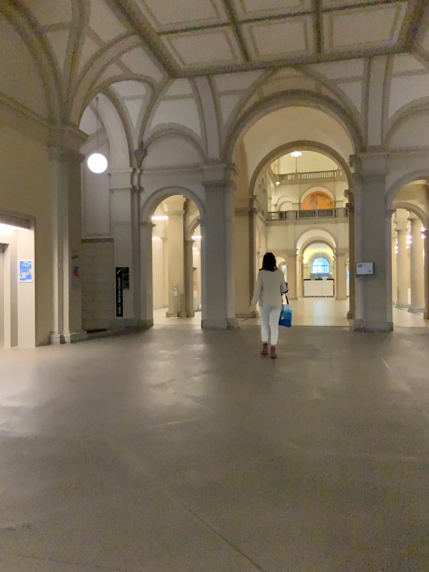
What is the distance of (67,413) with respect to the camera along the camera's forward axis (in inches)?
170

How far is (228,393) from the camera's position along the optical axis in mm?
4973

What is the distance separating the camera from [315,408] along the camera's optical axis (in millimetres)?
4367

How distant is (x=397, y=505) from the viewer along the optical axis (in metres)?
2.51

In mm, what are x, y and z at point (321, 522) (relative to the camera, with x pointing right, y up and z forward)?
(523, -1173, 2332)

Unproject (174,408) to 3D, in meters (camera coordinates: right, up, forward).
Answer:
(-0.38, -1.16, 4.43)

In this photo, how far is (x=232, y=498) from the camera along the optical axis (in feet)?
8.53

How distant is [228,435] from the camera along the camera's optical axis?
3.66 meters

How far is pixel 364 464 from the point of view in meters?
3.05

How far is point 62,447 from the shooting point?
3.46m

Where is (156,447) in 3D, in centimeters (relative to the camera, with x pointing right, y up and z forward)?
(-43, -118, 343)

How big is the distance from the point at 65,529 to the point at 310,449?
5.74ft

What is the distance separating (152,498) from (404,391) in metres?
3.28

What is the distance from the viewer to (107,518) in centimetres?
239
